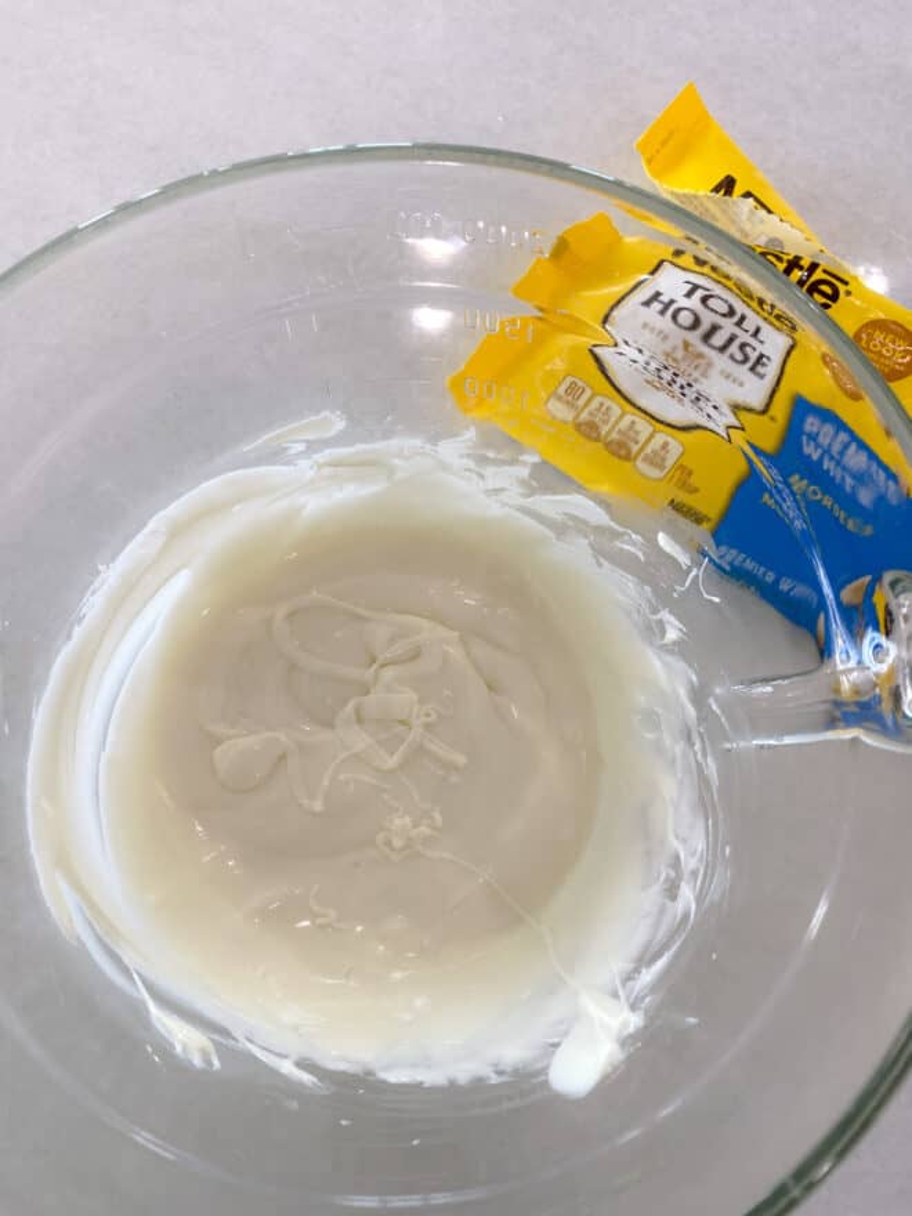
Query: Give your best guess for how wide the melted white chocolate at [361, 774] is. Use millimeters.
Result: 135 mm wide.
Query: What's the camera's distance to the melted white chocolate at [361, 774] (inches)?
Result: Approximately 14.4 in.
